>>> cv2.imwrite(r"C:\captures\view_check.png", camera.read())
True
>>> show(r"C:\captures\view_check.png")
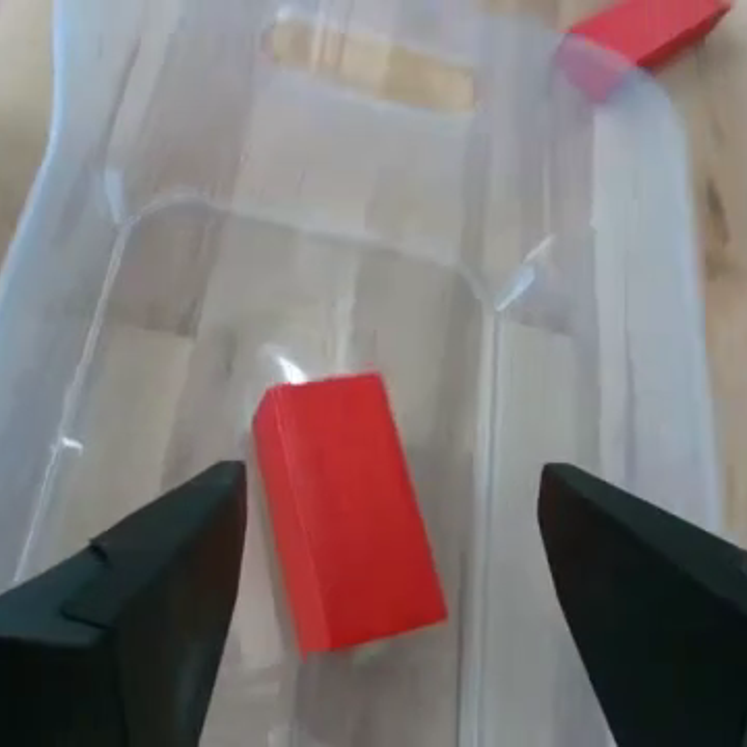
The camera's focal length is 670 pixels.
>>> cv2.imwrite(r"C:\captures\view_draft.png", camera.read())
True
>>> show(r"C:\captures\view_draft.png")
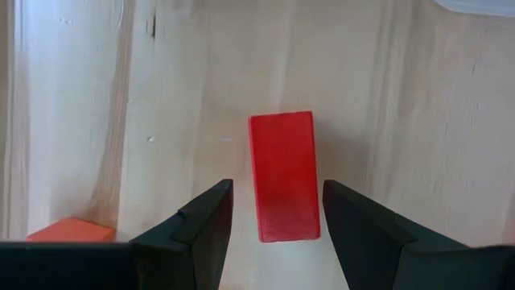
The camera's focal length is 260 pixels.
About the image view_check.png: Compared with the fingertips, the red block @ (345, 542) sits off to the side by 10 millimeters to the left.
